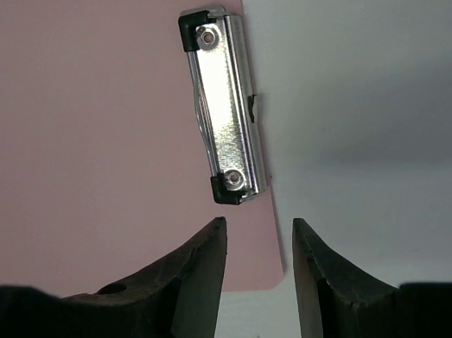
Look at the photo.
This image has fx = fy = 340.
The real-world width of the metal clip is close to 3.2 cm.
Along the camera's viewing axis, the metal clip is 16.8 cm out.
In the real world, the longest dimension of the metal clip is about 9.5 cm.
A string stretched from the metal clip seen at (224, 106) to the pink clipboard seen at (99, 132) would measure 7.4 cm.
